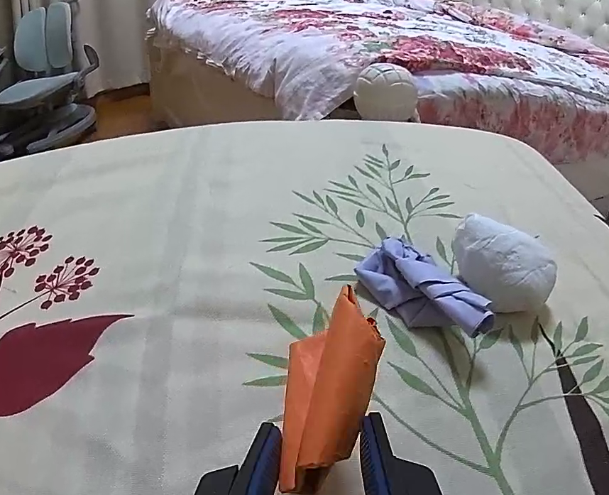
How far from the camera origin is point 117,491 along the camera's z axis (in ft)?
0.41

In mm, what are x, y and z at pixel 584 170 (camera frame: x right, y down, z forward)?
(796, -257, 1061)

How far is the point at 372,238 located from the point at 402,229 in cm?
2.3

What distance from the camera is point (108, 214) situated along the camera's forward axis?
269mm

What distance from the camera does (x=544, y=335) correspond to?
19.2 centimetres

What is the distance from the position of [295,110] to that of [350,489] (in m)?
0.62

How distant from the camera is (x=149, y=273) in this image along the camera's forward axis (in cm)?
21.9

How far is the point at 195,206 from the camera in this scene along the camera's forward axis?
27.2cm

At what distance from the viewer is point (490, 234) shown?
192 millimetres

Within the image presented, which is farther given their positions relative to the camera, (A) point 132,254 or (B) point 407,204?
(B) point 407,204

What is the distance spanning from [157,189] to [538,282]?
0.801 feet

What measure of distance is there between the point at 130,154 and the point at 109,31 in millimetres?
2574

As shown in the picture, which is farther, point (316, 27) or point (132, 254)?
point (316, 27)

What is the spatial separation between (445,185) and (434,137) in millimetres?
100

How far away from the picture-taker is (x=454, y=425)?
151mm

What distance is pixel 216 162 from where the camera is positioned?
32.3 centimetres

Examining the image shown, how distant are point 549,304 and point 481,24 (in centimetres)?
192.7

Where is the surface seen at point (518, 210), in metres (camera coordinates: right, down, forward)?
(0.154, -0.032, 0.290)

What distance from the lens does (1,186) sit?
317mm

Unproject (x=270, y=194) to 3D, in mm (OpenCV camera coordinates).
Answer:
(-22, -35, 285)

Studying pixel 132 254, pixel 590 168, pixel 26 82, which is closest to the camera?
pixel 132 254

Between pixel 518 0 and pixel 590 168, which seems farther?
pixel 518 0

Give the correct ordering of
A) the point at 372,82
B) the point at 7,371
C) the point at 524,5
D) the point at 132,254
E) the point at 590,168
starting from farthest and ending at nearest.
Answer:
the point at 524,5, the point at 590,168, the point at 372,82, the point at 132,254, the point at 7,371
